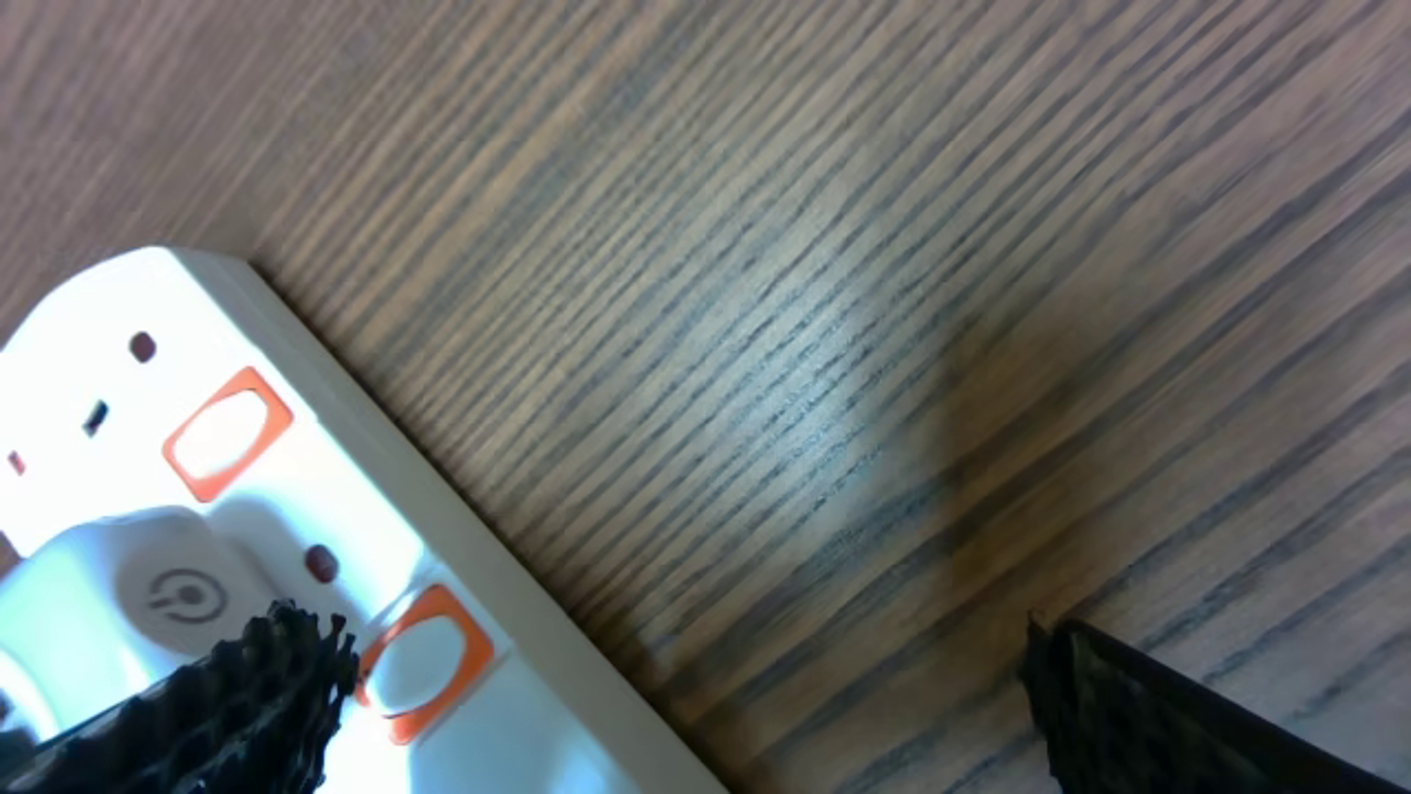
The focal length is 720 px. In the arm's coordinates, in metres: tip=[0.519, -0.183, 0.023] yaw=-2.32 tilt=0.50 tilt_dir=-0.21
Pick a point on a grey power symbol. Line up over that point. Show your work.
Grey power symbol: at (188, 594)
Where the gripper would land: (743, 596)
Error right in the image ~ -0.068 m
Error up in the image ~ 0.007 m
Image right, in the arm's axes = (cos(yaw), sin(yaw)) = (cos(-2.32), sin(-2.32)) = (-0.681, -0.732)
Image up, in the arm's axes = (-sin(yaw), cos(yaw)) = (0.732, -0.681)
Move = error right * image right + error up * image up = -0.068 * (-0.681, -0.732) + 0.007 * (0.732, -0.681) = (0.051, 0.045) m
New position = tip + move = (0.519, -0.183) + (0.051, 0.045) = (0.570, -0.138) m
Length of the move = sqrt(0.051**2 + 0.045**2) = 0.068 m
Already lined up (within 0.02 m)? 0.068 >= 0.02, so no
